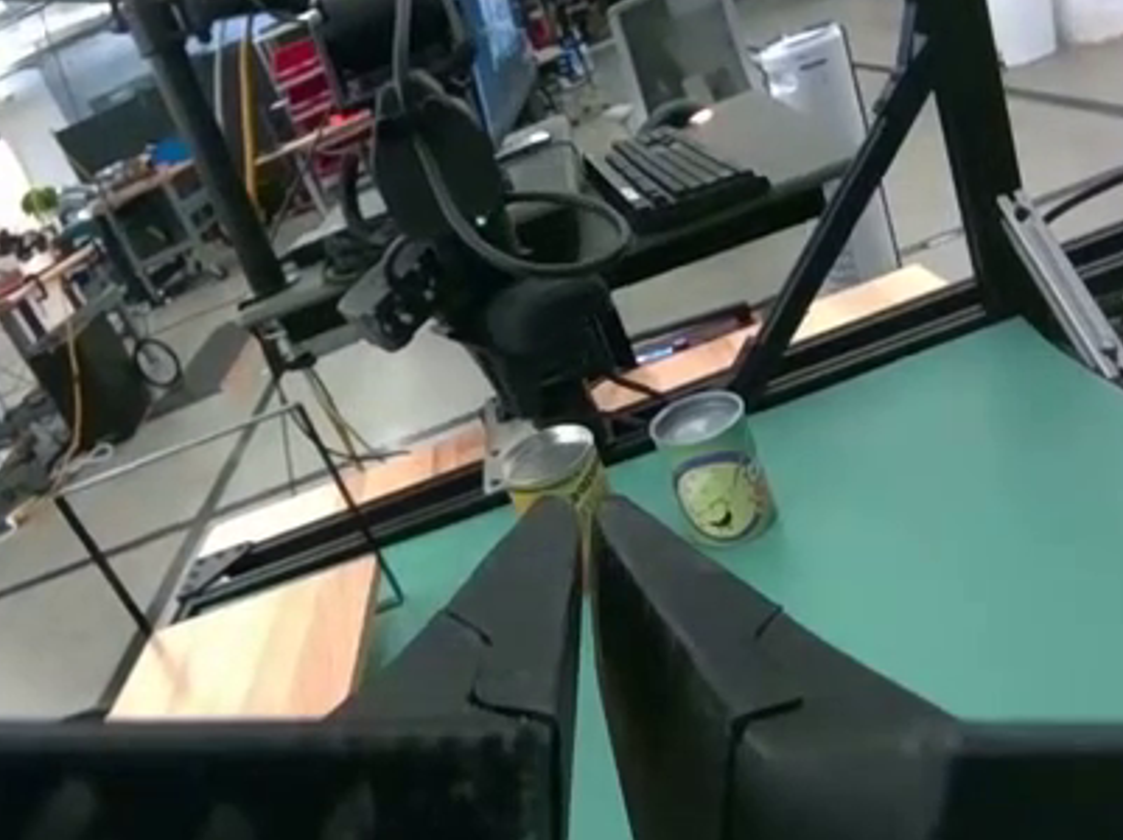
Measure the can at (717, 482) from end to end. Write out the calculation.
Physical size ≈ 10.1 cm
Edge pixels: (689, 396), (738, 542)
Size in pixels = sqrt((738 - 689)^2 + (542 - 396)^2) = 154 px
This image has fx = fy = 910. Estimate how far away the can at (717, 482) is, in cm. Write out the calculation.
Depth = focal length * physical size / size in pixels = 910 * 10.1 / 154 = 59.7 cm
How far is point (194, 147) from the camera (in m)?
1.10
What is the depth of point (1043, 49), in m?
3.81
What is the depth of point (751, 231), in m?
1.04
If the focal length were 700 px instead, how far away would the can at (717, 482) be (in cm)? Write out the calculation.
Depth = focal length * physical size / size in pixels = 700 * 10.1 / 154 = 45.9 cm
